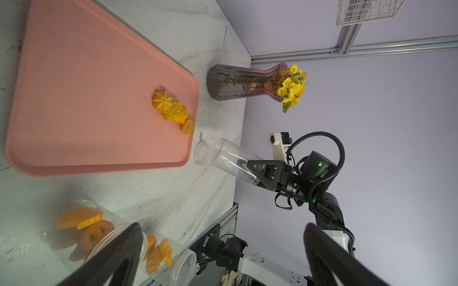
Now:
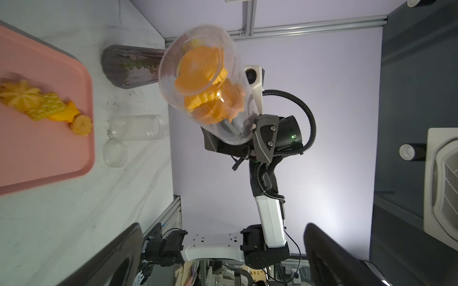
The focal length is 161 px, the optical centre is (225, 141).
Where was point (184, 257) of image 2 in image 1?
[240, 266]
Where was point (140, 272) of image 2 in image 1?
[198, 264]
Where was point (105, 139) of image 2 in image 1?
[197, 140]
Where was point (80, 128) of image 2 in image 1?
[187, 129]
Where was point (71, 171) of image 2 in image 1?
[175, 161]
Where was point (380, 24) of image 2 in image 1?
out of view
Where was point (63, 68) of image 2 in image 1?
[185, 82]
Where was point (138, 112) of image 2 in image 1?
[222, 121]
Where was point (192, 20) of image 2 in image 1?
[282, 41]
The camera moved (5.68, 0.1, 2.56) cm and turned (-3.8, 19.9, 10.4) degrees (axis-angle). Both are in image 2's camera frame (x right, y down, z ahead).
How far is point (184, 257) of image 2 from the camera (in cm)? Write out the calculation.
In image 1: (240, 266)
Lens distortion: small, but non-square pixels can throw off triangulation
Estimated depth ≈ 49.6 cm
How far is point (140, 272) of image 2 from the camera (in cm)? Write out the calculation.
In image 1: (198, 264)
Lens distortion: small, but non-square pixels can throw off triangulation
Estimated depth ≈ 50.2 cm
